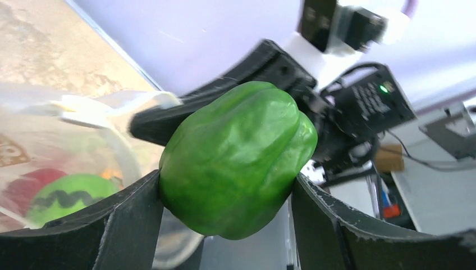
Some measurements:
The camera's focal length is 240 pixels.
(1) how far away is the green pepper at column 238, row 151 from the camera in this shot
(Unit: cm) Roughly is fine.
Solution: 12 cm
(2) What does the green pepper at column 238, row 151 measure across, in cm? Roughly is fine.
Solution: 7 cm
